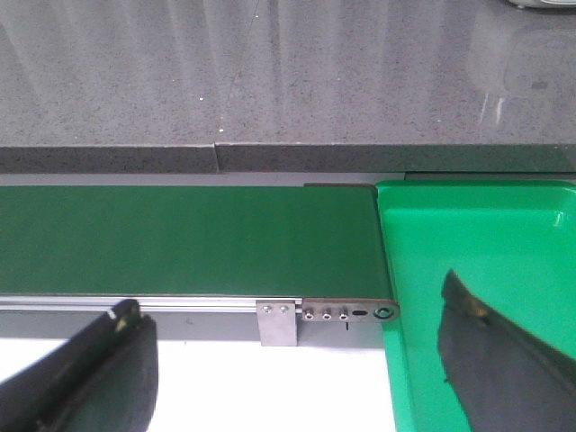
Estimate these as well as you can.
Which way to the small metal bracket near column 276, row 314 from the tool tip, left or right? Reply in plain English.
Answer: Compared with the jaws, the small metal bracket near column 276, row 314 is off to the left.
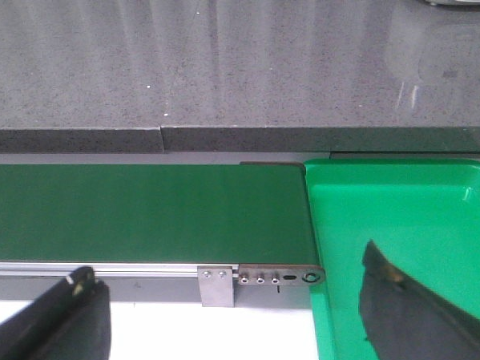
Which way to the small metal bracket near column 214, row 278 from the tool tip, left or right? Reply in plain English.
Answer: Compared with the jaws, the small metal bracket near column 214, row 278 is off to the left.
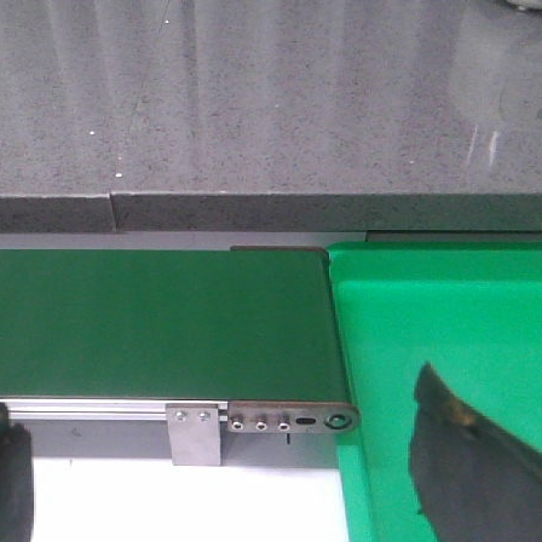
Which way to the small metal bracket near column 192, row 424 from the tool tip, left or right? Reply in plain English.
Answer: Compared with the jaws, the small metal bracket near column 192, row 424 is off to the left.
